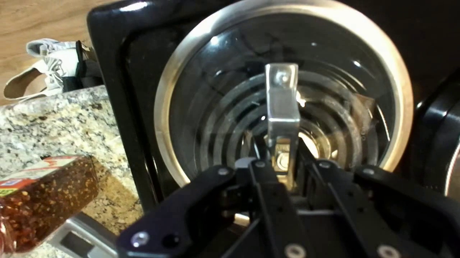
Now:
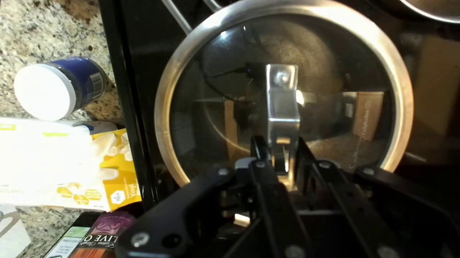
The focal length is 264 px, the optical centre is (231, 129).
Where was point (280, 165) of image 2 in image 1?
moved
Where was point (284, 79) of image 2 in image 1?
moved
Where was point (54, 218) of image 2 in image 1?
out of view
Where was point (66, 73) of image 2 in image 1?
out of view
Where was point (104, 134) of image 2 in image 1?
out of view
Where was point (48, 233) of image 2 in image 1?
out of view
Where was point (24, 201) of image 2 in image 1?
out of view
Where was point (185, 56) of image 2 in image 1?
moved
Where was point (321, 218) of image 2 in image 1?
on the gripper
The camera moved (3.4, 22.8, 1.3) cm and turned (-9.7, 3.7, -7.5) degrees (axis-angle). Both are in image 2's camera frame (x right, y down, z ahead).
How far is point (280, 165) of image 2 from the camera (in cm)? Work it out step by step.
Same point in image 1: it moved, so can't triangulate
Estimated depth ≈ 15.4 cm
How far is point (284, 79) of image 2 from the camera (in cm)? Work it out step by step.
Same point in image 1: it moved, so can't triangulate
Estimated depth ≈ 16.2 cm
